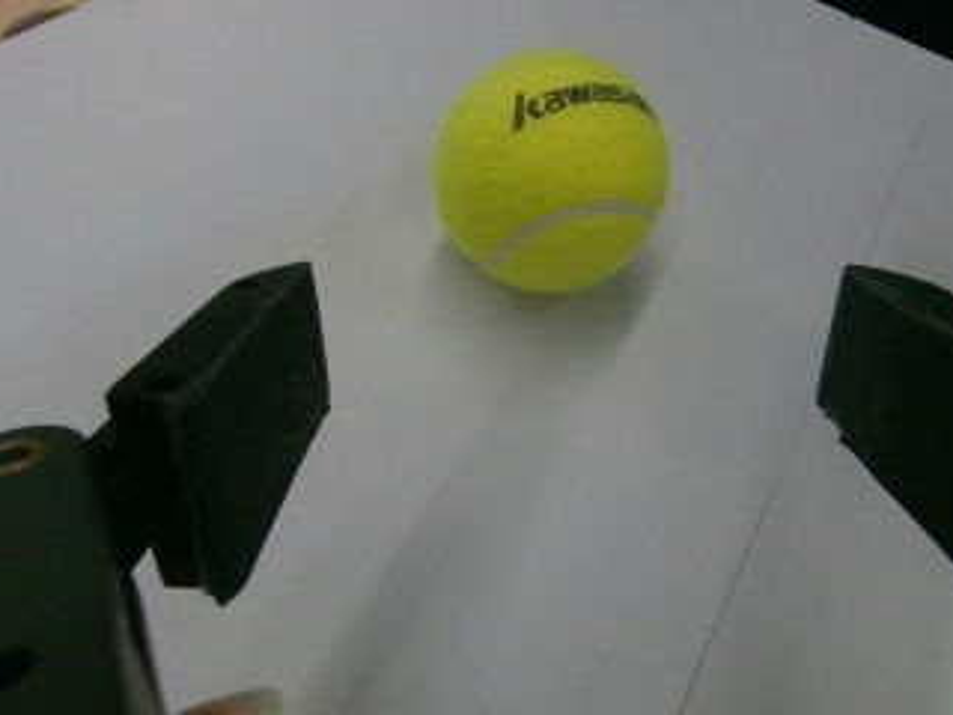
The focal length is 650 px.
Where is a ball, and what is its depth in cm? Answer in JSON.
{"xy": [552, 168], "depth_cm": 15.8}
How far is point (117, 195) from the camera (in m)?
0.202
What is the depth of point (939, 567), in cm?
17.5
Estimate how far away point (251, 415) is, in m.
0.080
